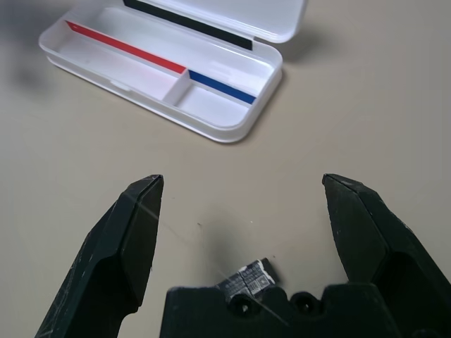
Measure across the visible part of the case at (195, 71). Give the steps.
Actual span ≈ 17.6 cm
Endpoints: (68, 71), (280, 71)
Span in pixels = 280 - 68 = 212 px
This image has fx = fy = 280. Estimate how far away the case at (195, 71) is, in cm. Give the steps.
Depth = focal length · actual span / span in pixels = 280 · 17.6 / 212 = 23.2 cm
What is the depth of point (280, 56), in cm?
21.3
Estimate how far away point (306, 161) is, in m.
0.186
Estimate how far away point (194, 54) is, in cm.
23.0
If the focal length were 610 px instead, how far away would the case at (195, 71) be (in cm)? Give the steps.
Depth = focal length · actual span / span in pixels = 610 · 17.6 / 212 = 50.6 cm
